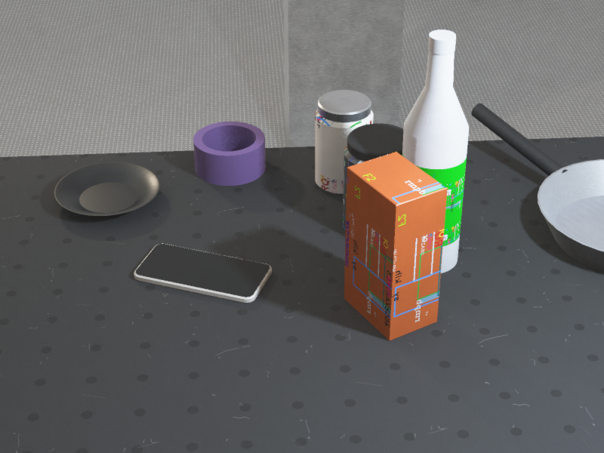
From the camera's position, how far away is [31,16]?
4.00m

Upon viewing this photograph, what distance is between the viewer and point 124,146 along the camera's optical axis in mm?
3219

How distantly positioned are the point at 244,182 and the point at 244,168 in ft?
0.07

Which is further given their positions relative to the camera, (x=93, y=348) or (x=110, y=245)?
(x=110, y=245)

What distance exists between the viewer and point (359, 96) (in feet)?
5.03

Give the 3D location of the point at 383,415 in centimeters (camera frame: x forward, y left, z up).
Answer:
(119.4, -8.5, -19.8)

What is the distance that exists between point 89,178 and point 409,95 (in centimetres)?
202.7

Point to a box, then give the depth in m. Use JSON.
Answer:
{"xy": [393, 244], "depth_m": 1.226}

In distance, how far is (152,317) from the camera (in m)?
1.34

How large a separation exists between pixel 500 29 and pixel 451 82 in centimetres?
270.8

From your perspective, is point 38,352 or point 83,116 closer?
point 38,352

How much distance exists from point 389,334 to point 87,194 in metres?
0.50

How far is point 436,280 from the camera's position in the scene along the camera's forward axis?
129.1 cm

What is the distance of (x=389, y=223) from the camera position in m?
1.22

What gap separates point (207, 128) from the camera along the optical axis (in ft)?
5.33

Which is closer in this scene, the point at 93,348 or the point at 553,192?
the point at 93,348

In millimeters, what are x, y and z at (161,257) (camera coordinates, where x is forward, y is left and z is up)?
(1426, 175, -38)

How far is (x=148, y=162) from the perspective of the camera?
164.0 centimetres
